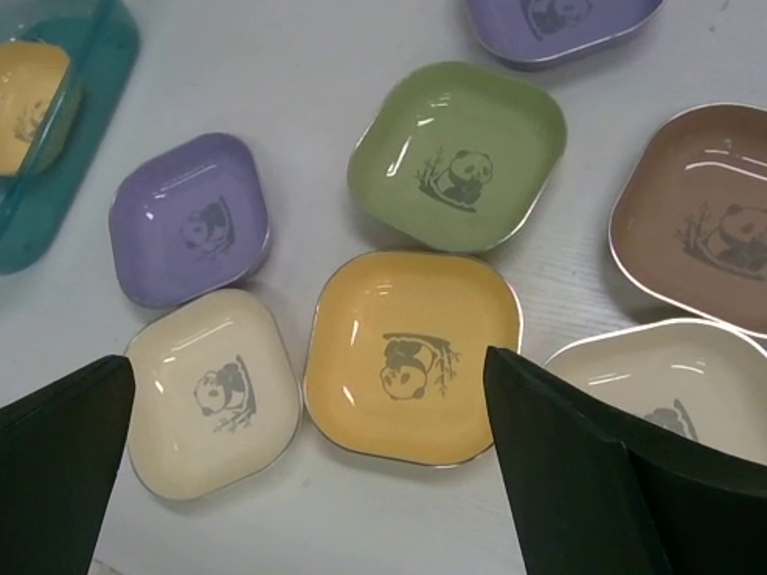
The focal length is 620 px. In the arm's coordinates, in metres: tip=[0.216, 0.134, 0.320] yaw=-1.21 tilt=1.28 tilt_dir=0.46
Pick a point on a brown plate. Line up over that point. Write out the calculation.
Brown plate: at (718, 215)
Where the gripper would land: (465, 472)
Gap right in the picture ≈ 0.184 m
Gap up in the picture ≈ 0.156 m
Picture right, in the arm's axes = (cos(yaw), sin(yaw)) = (cos(-1.21), sin(-1.21)) = (0.353, -0.936)
Picture up, in the arm's axes = (-sin(yaw), cos(yaw)) = (0.936, 0.353)
Move = gap right × picture right + gap up × picture up = 0.184 × (0.353, -0.936) + 0.156 × (0.936, 0.353) = (0.211, -0.117) m
New position = tip + move = (0.216, 0.134) + (0.211, -0.117) = (0.427, 0.017) m
Distance to move = √(0.211² + (-0.117)²) = 0.241 m
Lined up to begin with (within 0.02 m)? 0.241 ≥ 0.02, so no
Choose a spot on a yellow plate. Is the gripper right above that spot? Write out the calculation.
Yellow plate: at (407, 327)
Where the gripper would land: (465, 472)
Gap right in the picture ≈ -0.031 m
Gap up in the picture ≈ 0.104 m
Picture right, in the arm's axes = (cos(yaw), sin(yaw)) = (cos(-1.21), sin(-1.21)) = (0.353, -0.936)
Picture up, in the arm's axes = (-sin(yaw), cos(yaw)) = (0.936, 0.353)
Move = gap right × picture right + gap up × picture up = -0.031 × (0.353, -0.936) + 0.104 × (0.936, 0.353) = (0.086, 0.066) m
New position = tip + move = (0.216, 0.134) + (0.086, 0.066) = (0.302, 0.200) m
Distance to move = √(0.086² + 0.066²) = 0.108 m
Lined up (within 0.02 m)? 0.108 ≥ 0.02, so no
